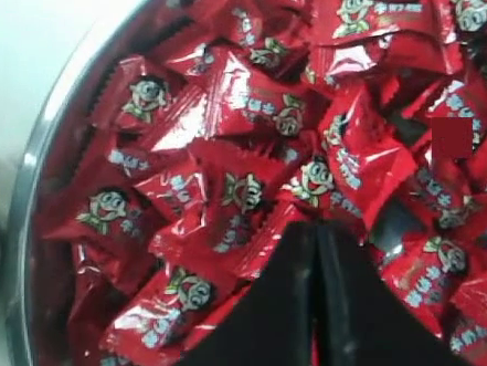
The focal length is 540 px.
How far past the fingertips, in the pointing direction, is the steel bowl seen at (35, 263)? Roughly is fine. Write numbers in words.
Five centimetres.
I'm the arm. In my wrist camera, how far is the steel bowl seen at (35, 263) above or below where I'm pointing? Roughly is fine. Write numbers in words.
Down four centimetres.
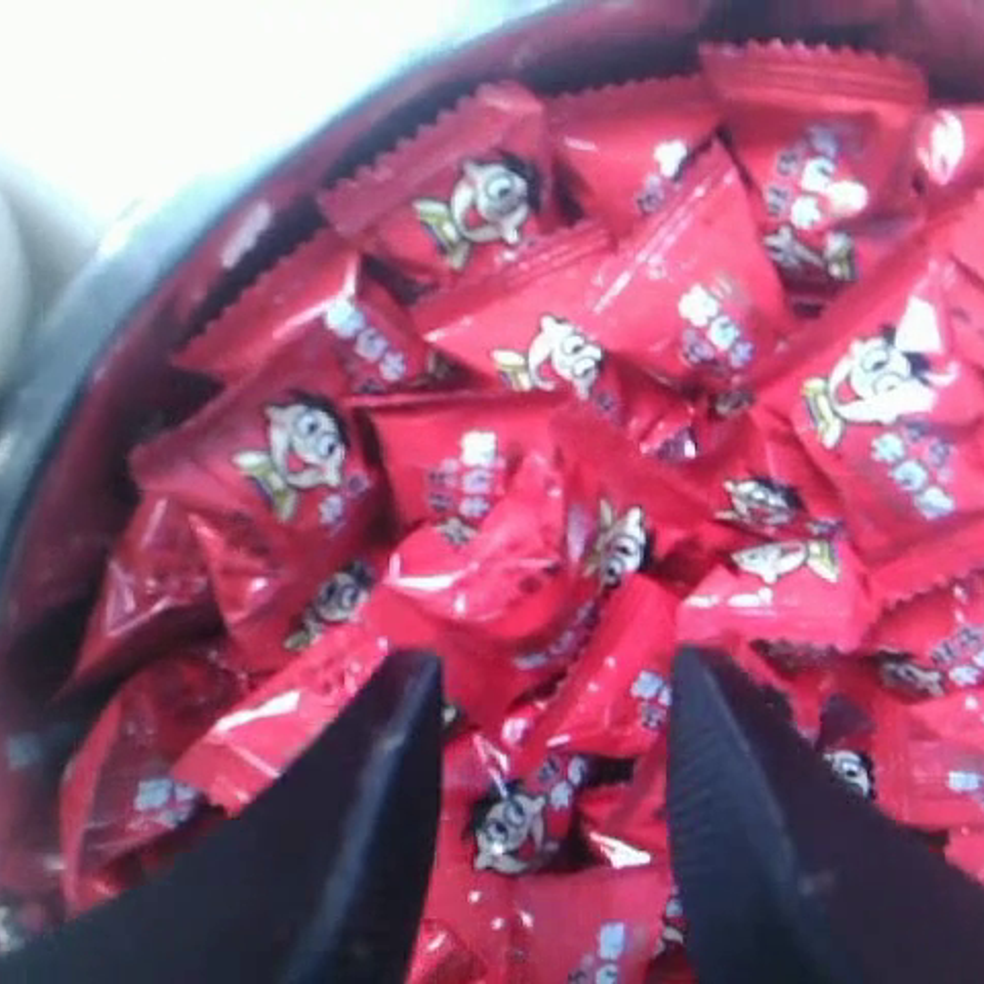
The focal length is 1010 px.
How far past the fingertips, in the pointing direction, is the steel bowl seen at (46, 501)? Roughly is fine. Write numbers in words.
One centimetre.
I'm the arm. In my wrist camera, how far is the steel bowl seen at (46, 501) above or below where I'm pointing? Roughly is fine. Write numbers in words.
Up two centimetres.
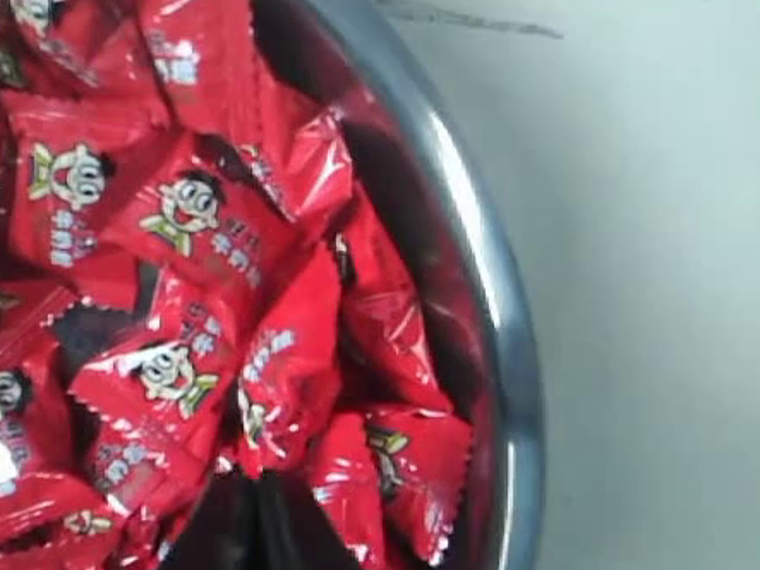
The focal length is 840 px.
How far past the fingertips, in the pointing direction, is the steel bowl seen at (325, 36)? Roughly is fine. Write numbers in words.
Four centimetres.
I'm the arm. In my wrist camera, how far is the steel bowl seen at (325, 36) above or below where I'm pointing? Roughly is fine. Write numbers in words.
Up six centimetres.
